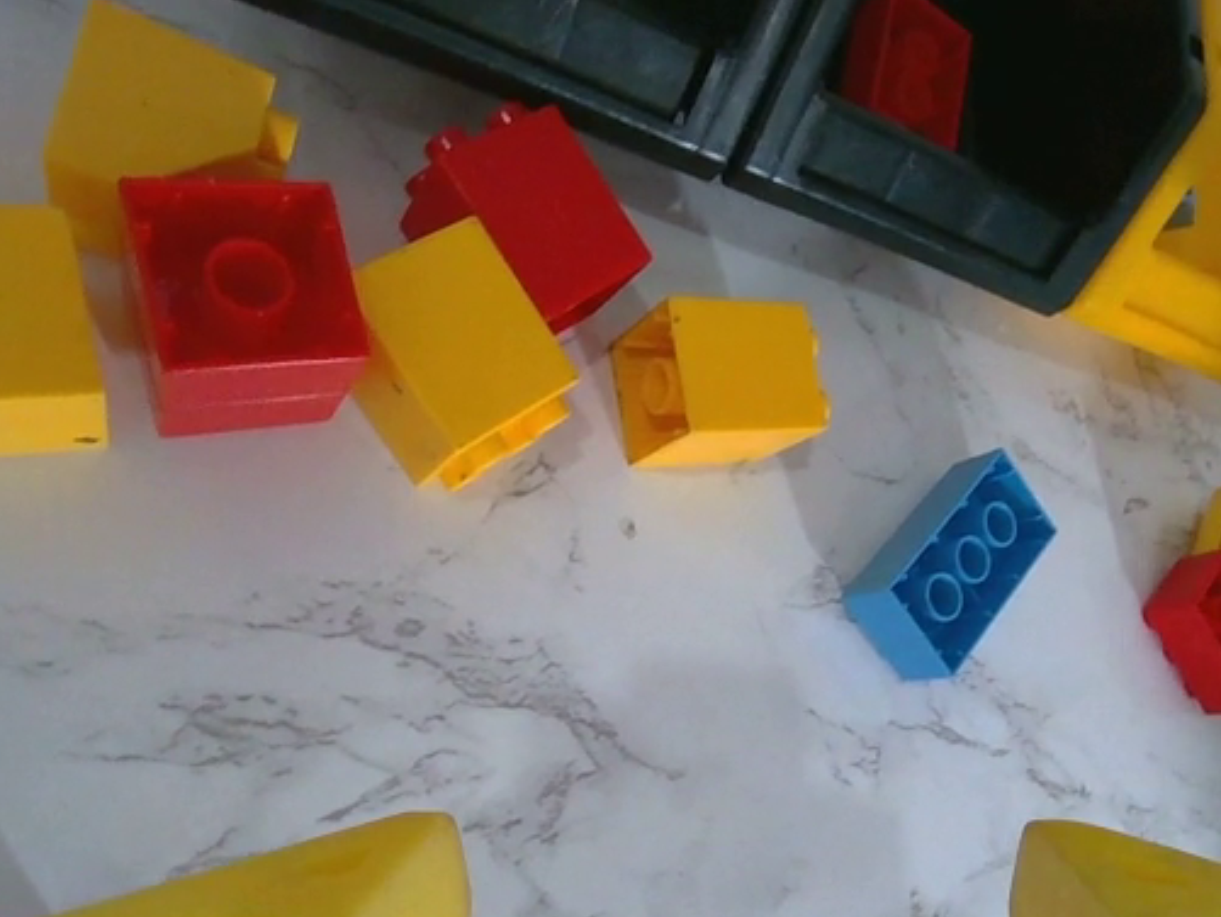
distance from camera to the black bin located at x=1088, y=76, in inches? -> roughly 11.0 inches
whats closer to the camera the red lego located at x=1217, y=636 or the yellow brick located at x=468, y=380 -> the yellow brick
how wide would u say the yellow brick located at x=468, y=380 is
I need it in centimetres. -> roughly 4.2 centimetres
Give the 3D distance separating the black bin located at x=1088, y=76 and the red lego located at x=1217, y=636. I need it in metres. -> roughly 0.182 metres
